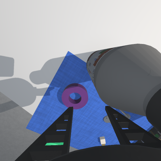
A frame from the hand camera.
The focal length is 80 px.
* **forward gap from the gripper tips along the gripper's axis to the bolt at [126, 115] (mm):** 102
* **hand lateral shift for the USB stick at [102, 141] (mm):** right 65
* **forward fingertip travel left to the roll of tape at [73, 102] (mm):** 99
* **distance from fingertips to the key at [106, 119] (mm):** 183
